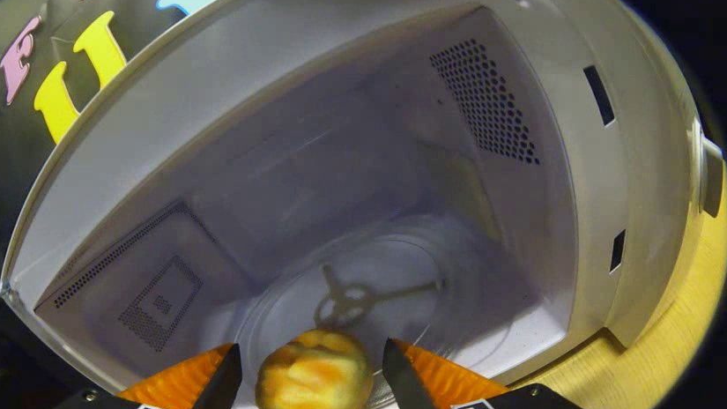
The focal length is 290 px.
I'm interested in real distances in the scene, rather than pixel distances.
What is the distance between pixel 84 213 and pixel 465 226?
248 millimetres

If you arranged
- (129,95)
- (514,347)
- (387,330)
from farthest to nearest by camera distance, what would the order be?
(387,330), (514,347), (129,95)

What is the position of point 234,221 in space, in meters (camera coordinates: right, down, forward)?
(-0.145, 0.021, 0.304)

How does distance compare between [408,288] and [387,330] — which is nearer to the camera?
[387,330]

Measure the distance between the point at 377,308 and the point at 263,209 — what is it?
0.18 metres

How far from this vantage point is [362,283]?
0.769 feet

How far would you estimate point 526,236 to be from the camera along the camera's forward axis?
0.14m

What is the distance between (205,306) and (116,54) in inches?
20.45

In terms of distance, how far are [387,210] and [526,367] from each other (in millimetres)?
226

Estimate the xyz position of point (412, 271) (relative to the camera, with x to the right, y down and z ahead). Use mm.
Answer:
(41, 59, 223)

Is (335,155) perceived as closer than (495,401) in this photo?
No

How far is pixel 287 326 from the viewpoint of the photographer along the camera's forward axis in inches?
8.64

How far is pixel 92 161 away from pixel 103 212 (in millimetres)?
20

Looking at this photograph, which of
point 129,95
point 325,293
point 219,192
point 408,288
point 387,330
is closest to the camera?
point 129,95

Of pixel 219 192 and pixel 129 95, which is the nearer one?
pixel 129 95

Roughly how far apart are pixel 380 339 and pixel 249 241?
0.685 ft

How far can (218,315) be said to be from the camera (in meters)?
0.25

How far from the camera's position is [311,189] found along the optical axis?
301 mm

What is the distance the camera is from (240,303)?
0.27 meters

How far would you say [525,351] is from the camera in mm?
120

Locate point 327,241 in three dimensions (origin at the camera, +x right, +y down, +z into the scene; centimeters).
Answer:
(-3.9, 4.7, 31.4)

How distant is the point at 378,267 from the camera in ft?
0.80

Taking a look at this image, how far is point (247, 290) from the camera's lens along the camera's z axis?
0.29 meters
